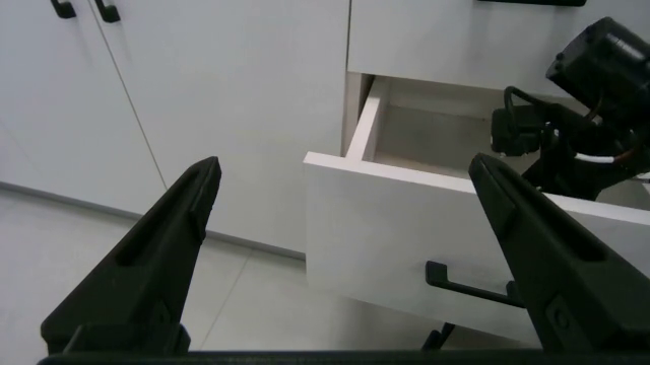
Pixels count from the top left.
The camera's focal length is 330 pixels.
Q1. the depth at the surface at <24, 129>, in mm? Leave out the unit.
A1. 714

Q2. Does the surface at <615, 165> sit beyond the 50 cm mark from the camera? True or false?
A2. false

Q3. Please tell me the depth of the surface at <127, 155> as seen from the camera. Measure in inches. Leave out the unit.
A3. 26.5

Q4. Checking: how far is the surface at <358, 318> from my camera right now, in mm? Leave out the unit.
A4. 716

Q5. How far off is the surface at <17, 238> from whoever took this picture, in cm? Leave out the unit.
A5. 86.8

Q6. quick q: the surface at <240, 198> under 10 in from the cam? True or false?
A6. false

